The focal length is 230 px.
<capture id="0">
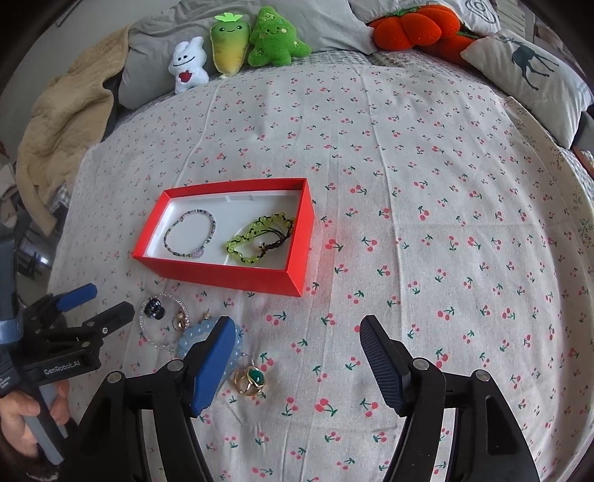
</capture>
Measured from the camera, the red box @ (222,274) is 7 inches away.
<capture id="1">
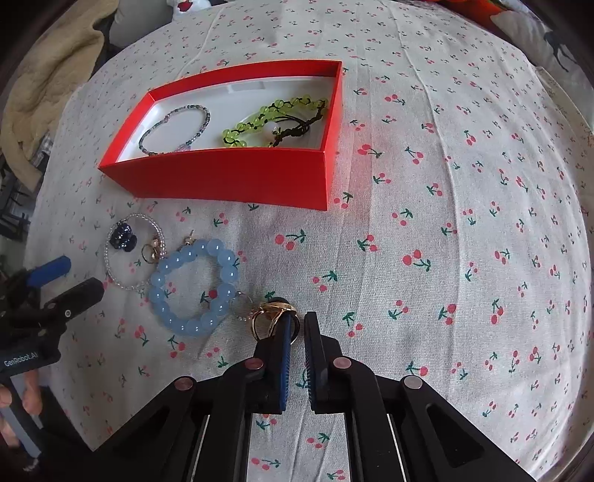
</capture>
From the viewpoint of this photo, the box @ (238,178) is 5 inches away.
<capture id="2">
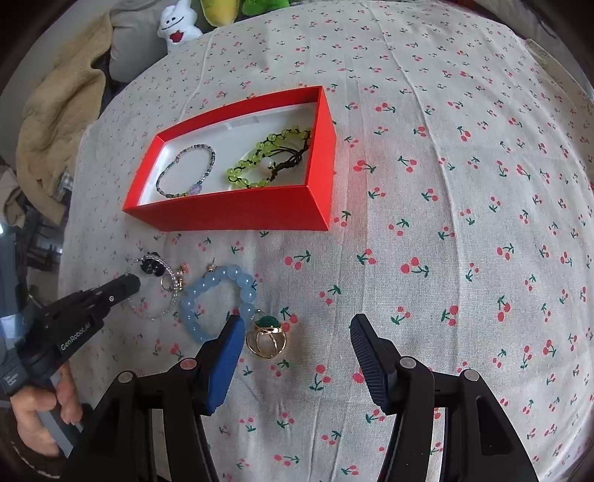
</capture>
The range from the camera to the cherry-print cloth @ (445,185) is 5 inches.
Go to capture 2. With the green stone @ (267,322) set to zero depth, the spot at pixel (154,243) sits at 2 inches.
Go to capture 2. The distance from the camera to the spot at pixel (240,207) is 5 inches.
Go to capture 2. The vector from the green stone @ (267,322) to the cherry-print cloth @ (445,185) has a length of 7 inches.
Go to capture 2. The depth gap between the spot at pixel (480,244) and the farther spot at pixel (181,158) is 2 inches.
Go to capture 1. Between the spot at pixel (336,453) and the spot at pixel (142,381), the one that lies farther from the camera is the spot at pixel (142,381).
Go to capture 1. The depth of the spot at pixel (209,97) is 5 inches.
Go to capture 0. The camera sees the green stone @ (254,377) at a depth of 7 inches.
